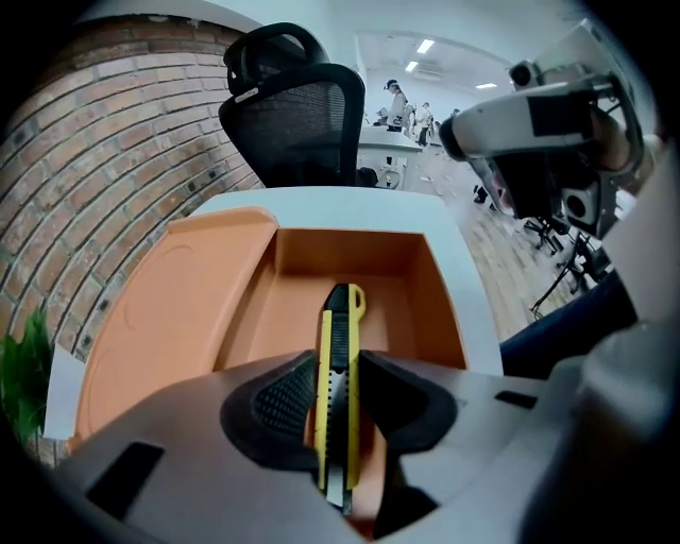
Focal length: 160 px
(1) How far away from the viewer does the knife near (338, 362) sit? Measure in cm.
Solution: It's roughly 10.1 centimeters from the lens.
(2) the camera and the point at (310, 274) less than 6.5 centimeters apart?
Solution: No.
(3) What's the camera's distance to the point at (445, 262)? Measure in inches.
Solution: 7.0 inches.
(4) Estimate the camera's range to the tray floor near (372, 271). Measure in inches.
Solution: Maybe 6.1 inches.
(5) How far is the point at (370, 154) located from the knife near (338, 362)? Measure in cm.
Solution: I'd say 105.6 centimeters.
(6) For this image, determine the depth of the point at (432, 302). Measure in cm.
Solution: It's roughly 10.3 centimeters from the lens.
